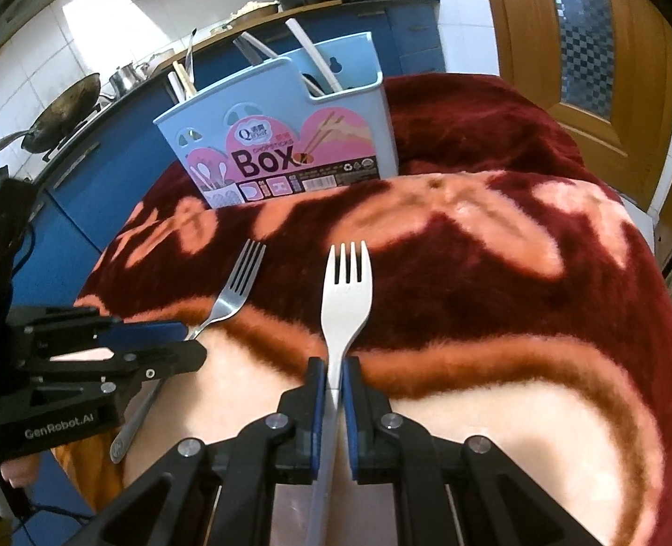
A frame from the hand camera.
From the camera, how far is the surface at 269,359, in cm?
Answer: 13.5 cm
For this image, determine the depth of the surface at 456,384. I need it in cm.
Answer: 10.2 cm
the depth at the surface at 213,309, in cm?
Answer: 16.7 cm
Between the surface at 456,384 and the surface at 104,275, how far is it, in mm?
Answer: 370 mm
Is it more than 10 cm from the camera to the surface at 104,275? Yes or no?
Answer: yes
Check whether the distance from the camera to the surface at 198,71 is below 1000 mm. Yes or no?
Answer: yes
